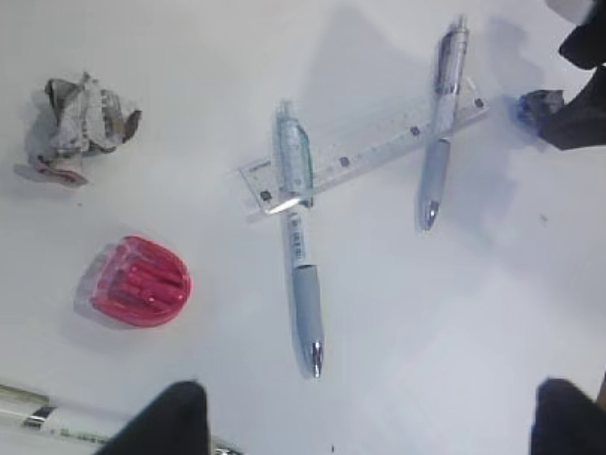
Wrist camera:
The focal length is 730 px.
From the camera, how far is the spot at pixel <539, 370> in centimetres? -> It's 40.0 cm away.
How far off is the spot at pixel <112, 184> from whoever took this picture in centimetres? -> Estimated at 36.5 cm.
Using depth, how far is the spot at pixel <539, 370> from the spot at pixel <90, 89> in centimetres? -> Close to 27.4 cm.
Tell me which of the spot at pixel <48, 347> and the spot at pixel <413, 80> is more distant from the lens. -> Looks like the spot at pixel <413, 80>.
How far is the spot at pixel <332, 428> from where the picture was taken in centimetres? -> I'd estimate 35.7 cm.
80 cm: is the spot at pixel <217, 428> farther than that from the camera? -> No.
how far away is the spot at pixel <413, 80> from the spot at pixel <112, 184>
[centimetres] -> Roughly 18.5 cm.
